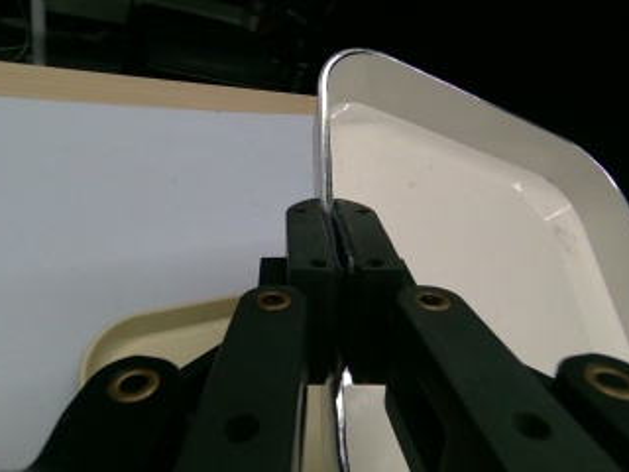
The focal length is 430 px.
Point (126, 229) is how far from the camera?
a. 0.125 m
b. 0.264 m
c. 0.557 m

b.

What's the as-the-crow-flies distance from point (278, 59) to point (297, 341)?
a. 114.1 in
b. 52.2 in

b.

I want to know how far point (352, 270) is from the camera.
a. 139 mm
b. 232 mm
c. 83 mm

c.

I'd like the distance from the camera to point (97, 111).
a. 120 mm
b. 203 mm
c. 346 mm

c.

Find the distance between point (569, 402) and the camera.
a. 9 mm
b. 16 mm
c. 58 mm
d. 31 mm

c.

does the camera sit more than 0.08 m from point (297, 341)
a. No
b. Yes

a.

